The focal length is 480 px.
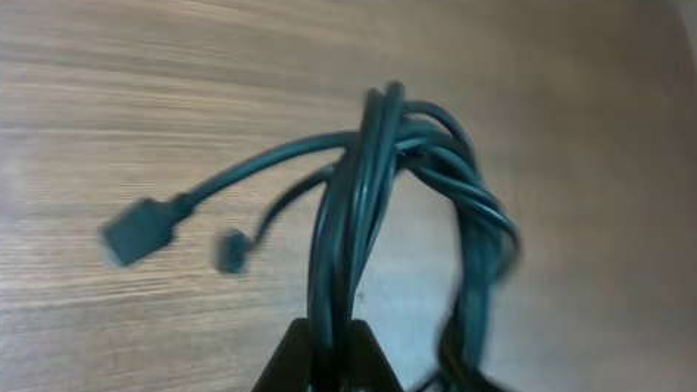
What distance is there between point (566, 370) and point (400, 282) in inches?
8.62

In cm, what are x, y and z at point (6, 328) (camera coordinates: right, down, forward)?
(-19.4, 7.5, 26.5)

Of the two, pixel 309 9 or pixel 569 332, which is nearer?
pixel 309 9

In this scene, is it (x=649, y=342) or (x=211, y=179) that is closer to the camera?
(x=211, y=179)

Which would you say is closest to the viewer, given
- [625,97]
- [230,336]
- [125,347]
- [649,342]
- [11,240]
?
[11,240]

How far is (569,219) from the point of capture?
1.758ft

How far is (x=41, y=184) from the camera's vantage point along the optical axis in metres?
0.286

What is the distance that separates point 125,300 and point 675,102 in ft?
2.559

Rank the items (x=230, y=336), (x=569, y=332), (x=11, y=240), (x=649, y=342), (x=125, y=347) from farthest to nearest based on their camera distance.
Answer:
1. (x=649, y=342)
2. (x=569, y=332)
3. (x=230, y=336)
4. (x=125, y=347)
5. (x=11, y=240)

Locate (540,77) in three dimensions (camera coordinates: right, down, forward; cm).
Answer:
(22.4, -14.0, 55.8)

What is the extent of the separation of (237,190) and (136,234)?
78mm

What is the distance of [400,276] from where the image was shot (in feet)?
1.339

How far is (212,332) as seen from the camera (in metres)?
0.322

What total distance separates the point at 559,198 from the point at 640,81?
28.0 centimetres

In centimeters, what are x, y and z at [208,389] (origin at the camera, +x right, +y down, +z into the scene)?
(-9.3, 12.7, 31.5)

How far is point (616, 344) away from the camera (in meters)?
0.538

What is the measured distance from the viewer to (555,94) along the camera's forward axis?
1.854 ft

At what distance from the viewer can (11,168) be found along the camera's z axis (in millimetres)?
279

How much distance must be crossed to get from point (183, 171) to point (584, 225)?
44.3cm

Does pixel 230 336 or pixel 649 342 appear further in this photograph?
pixel 649 342

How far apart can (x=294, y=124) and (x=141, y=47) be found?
126 mm

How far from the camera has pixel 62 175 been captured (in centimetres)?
29.2

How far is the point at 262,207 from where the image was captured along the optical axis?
1.169 ft
